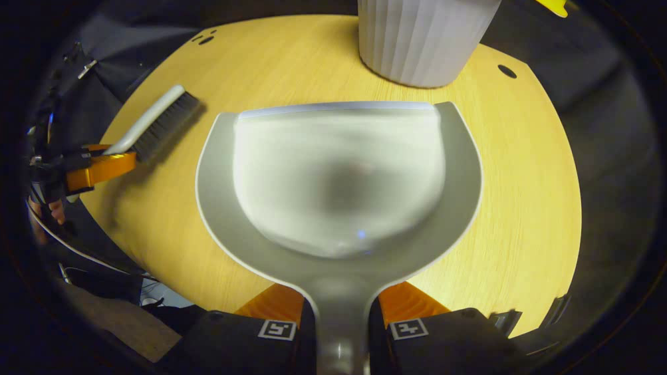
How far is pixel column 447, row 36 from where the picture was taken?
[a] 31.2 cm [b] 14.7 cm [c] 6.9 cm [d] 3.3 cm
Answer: [b] 14.7 cm
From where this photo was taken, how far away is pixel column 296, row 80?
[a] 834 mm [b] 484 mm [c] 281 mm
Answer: [c] 281 mm
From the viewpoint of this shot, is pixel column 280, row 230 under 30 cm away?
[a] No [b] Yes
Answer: [b] Yes
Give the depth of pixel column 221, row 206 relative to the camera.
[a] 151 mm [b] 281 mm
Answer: [a] 151 mm
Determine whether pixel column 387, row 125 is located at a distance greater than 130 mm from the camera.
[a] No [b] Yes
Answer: [b] Yes
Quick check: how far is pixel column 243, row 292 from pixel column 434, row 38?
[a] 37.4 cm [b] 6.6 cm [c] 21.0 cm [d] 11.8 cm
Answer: [a] 37.4 cm
